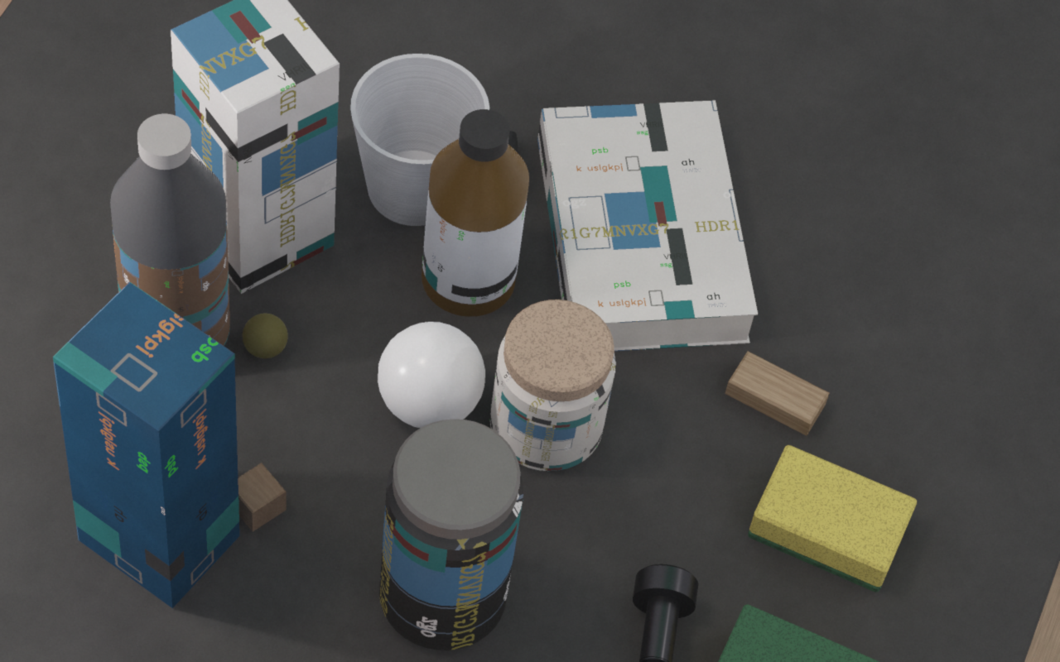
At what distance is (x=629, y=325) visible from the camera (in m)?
1.636

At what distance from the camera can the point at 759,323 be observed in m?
1.677

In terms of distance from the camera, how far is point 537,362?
1.531 meters

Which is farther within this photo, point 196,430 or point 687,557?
point 687,557

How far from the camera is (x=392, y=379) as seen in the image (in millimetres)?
1572

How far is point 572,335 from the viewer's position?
5.065ft

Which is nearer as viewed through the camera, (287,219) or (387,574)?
(387,574)

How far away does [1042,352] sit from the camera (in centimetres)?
168.3

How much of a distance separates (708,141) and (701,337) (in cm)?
14.0

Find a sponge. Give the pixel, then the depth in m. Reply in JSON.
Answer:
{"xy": [831, 518], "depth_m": 1.568}

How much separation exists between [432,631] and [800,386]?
297mm

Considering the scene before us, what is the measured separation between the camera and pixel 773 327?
1.677 meters

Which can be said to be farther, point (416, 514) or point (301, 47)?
point (301, 47)

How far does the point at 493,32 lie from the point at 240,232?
28.8 cm

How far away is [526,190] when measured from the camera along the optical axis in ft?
5.189

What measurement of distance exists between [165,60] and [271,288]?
200 mm

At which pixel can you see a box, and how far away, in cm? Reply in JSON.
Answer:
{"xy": [151, 442], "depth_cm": 137.4}

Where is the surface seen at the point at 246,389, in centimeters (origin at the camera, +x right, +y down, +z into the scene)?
(-17.9, 3.7, 161.9)

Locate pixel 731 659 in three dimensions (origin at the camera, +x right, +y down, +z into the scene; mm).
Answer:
(118, 193, 1508)
